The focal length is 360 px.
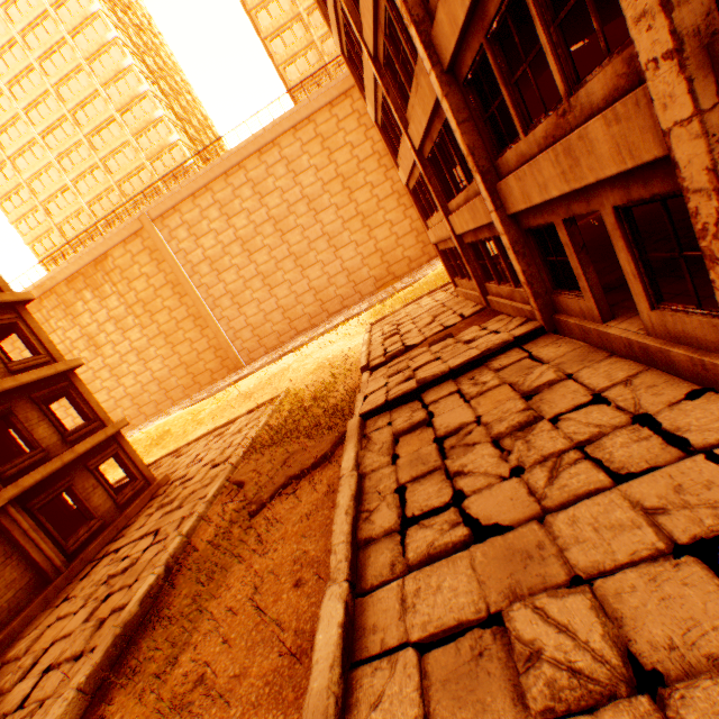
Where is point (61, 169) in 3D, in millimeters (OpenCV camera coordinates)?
(-37077, -23670, 44688)

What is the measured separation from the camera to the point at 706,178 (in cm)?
301

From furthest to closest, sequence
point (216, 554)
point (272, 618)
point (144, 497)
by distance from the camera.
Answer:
point (144, 497)
point (216, 554)
point (272, 618)

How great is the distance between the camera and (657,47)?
9.36 ft

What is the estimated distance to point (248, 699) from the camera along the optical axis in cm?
426

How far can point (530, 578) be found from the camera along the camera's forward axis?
3.38 meters

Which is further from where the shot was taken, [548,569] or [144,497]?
[144,497]

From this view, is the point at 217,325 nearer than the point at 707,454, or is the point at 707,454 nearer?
the point at 707,454

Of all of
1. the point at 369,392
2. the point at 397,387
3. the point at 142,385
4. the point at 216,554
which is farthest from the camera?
the point at 142,385

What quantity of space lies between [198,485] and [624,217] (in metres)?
14.1

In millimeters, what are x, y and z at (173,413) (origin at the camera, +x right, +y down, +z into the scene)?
(-16469, 4826, 31844)

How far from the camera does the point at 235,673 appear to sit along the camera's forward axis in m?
4.75

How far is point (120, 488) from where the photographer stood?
52.1 ft

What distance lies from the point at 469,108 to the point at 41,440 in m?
16.4

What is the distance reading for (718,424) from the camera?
151 inches

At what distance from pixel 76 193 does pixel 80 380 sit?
44.1 metres

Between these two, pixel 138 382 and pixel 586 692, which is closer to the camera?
pixel 586 692

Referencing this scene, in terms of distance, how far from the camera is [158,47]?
183 ft

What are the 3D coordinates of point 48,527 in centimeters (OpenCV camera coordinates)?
(-991, 536, 1147)

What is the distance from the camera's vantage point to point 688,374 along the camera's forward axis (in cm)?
472

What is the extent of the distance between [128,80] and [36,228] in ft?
72.7

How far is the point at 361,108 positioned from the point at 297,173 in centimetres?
833

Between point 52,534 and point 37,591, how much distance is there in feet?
5.30
